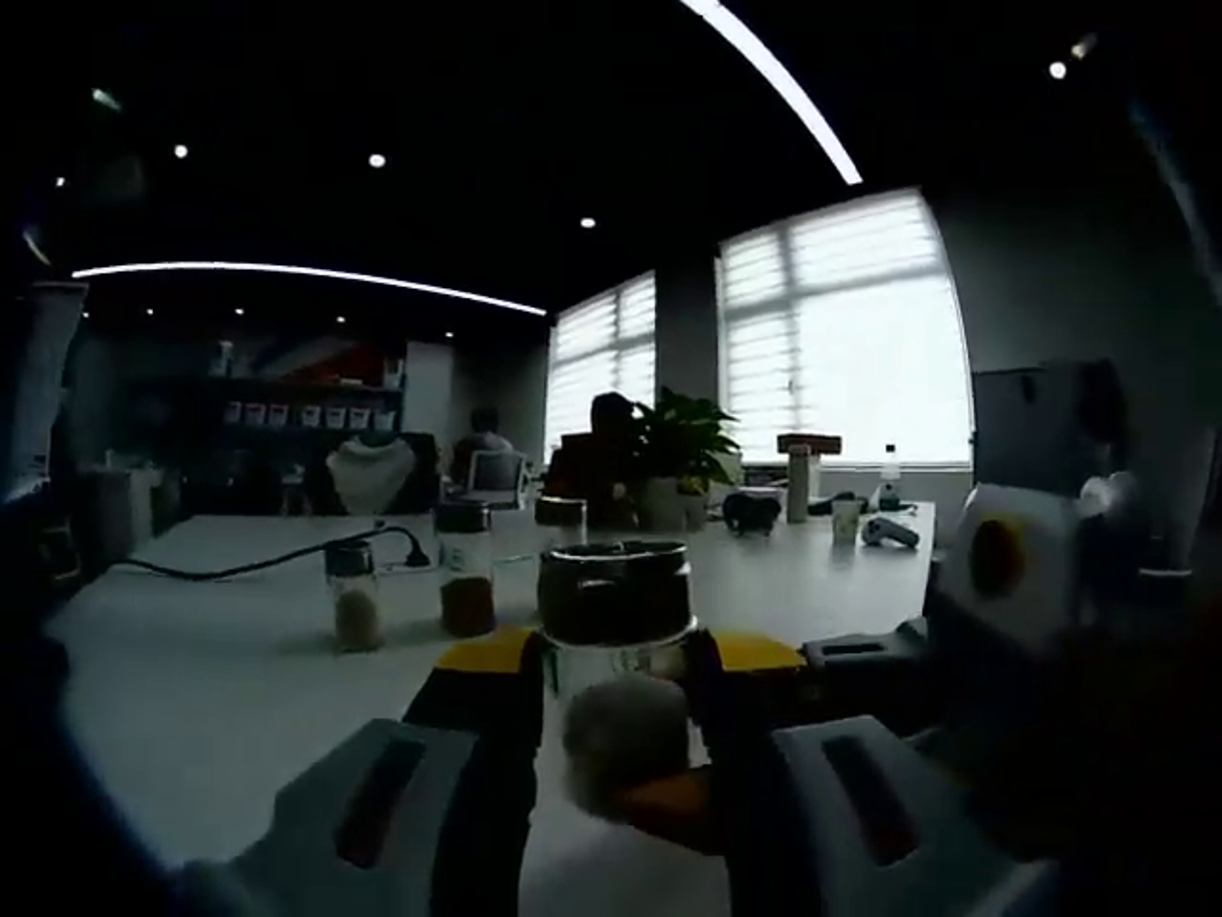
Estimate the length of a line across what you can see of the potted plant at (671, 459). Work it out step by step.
Actual span ~ 21.8 cm
Edge pixels: (639, 460), (721, 458)
Span in pixels = sqrt((721 - 639)**2 + (460 - 458)**2) = 82 px
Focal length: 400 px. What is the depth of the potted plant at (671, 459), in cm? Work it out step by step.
Distance = focal length * actual span / span in pixels = 400 * 21.8 / 82 = 106.3 cm
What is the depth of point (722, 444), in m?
1.035
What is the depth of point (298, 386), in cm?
357.6
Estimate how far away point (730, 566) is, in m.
0.617
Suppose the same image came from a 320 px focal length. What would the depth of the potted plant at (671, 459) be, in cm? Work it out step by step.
Distance = focal length * actual span / span in pixels = 320 * 21.8 / 82 = 85.1 cm
